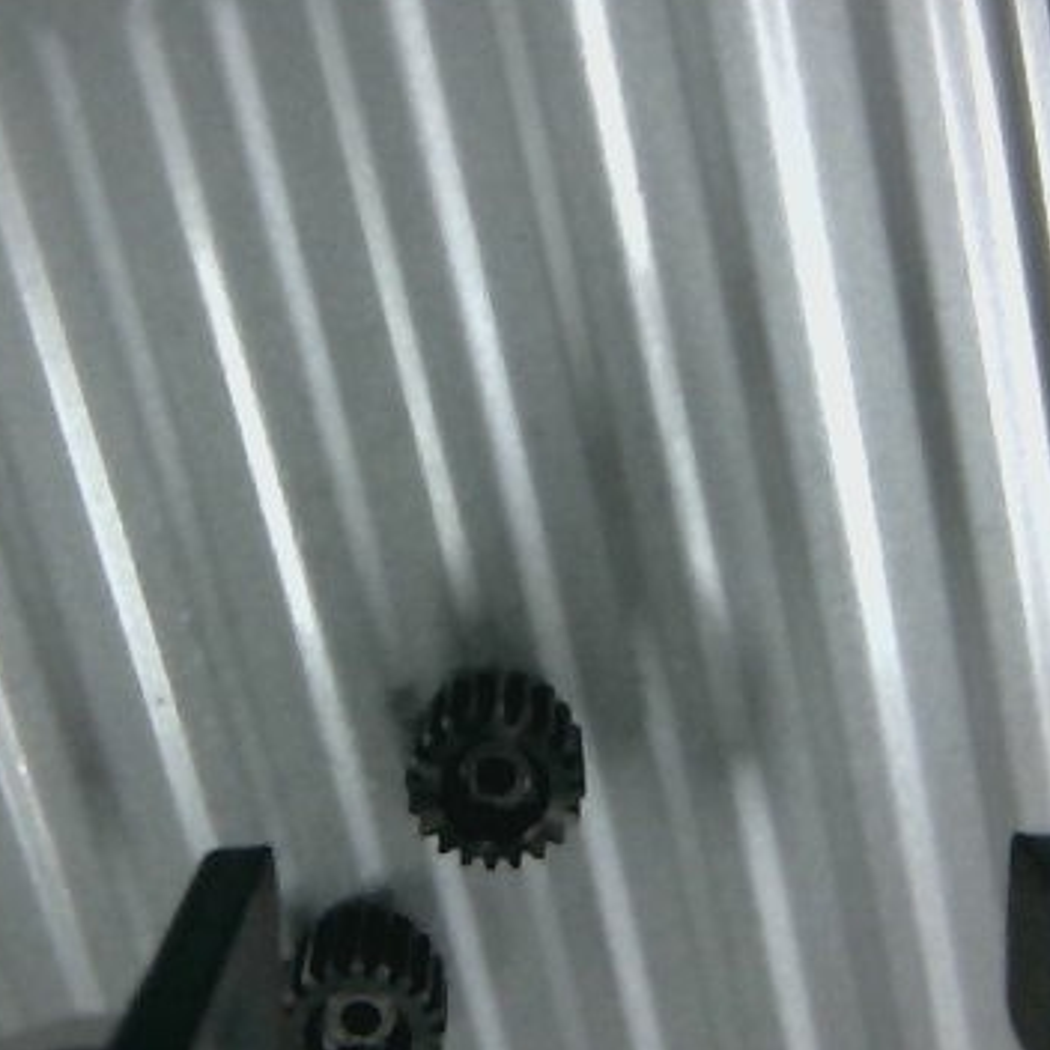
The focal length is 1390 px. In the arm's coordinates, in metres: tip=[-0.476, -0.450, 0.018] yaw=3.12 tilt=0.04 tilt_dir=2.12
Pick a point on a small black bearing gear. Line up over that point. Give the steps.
Small black bearing gear: pixel (499, 774)
Spot straight below the gripper: (623, 817)
Offset right in the picture ≈ -0.016 m
Offset up in the picture ≈ 0.010 m
Picture right, in the arm's axes = (cos(yaw), sin(yaw)) = (cos(3.12), sin(3.12)) = (-1.000, 0.022)
Picture up, in the arm's axes = (-sin(yaw), cos(yaw)) = (-0.022, -1.000)
Move = offset right * picture right + offset up * picture up = -0.016 * (-1.000, 0.022) + 0.010 * (-0.022, -1.000) = (0.016, -0.010) m
Target = tip + move = (-0.476, -0.450) + (0.016, -0.010) = (-0.460, -0.460) m
Length of the move = sqrt(0.016^2 + (-0.010)^2) = 0.019 m
Lined up before the move (within 0.02 m)? 0.019 < 0.02, so yes
